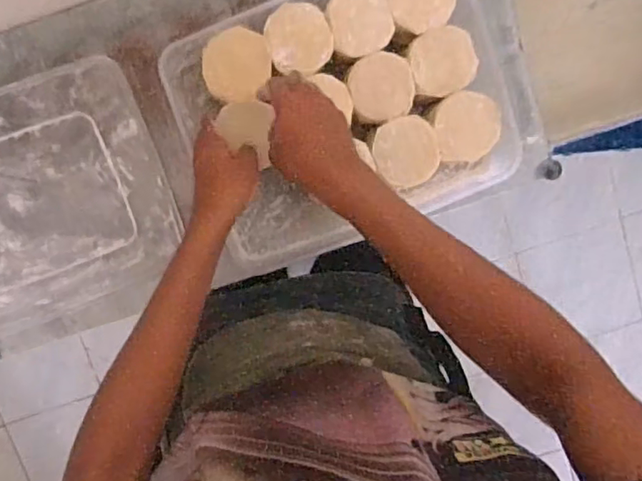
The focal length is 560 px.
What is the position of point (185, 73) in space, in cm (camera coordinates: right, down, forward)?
(-17.3, -20.9, 69.7)

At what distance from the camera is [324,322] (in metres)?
0.62

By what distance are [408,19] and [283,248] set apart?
306 mm

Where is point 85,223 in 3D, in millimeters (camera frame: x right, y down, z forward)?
(-299, -22, 674)

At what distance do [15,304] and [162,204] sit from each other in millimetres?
229

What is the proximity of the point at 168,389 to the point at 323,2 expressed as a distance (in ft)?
1.52

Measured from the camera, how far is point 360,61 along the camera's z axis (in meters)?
0.68

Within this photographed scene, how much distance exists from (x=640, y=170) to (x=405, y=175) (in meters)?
1.09

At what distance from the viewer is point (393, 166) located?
690mm

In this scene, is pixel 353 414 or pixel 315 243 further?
pixel 315 243

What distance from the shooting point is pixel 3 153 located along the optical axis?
64.8 cm

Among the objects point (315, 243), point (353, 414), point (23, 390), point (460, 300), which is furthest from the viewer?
point (23, 390)

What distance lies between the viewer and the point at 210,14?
697 millimetres

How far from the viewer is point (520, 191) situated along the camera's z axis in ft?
4.84

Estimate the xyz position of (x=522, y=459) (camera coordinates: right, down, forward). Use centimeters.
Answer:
(13.1, 14.6, 38.2)

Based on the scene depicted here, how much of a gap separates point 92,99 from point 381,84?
352mm

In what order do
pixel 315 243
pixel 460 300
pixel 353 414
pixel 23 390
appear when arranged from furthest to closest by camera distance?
pixel 23 390
pixel 315 243
pixel 460 300
pixel 353 414

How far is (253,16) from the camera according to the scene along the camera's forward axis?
0.66 metres

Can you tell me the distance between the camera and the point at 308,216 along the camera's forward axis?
2.394 feet

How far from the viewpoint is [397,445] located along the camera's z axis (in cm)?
35.0

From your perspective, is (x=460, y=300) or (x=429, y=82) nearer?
(x=460, y=300)

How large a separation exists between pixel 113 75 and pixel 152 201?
0.16 m

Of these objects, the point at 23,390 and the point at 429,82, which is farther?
the point at 23,390
